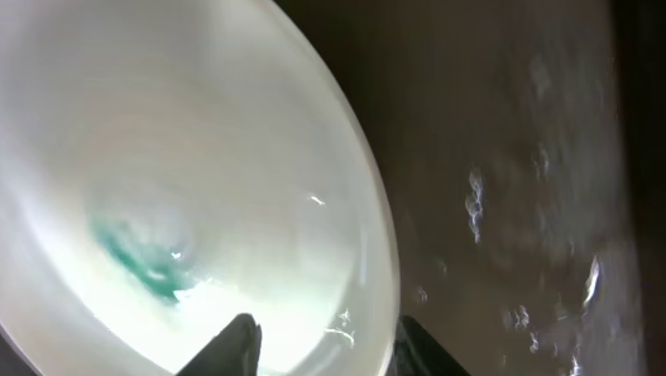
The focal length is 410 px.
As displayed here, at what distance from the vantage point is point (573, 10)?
0.279ft

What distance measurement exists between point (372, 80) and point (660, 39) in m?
0.059

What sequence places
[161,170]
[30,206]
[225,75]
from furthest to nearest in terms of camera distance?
[30,206], [161,170], [225,75]

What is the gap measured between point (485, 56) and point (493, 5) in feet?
0.035

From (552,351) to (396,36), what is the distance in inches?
3.67

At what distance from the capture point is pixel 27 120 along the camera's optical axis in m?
0.147

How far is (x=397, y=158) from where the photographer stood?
4.25 inches

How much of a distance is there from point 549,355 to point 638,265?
0.034m

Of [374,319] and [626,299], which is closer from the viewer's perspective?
[626,299]

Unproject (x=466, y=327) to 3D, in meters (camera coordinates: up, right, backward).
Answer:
(-0.040, 0.038, -0.119)

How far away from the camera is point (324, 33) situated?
0.103 m

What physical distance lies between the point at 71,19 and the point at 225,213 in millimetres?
77

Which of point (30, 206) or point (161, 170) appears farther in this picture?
point (30, 206)

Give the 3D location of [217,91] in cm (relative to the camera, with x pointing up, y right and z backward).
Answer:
(2.8, -3.4, -11.9)

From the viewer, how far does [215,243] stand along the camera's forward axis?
5.47 inches

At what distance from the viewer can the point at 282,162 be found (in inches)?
4.72

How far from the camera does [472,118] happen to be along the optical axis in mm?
99

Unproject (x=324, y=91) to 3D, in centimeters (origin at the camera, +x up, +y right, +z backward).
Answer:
(2.5, -0.2, -10.8)

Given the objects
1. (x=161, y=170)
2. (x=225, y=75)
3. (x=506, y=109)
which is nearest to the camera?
(x=506, y=109)

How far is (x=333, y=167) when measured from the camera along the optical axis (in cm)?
11.4

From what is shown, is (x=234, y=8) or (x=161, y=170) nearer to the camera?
(x=234, y=8)

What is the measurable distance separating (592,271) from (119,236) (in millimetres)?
154

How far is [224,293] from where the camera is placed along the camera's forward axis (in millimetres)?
144
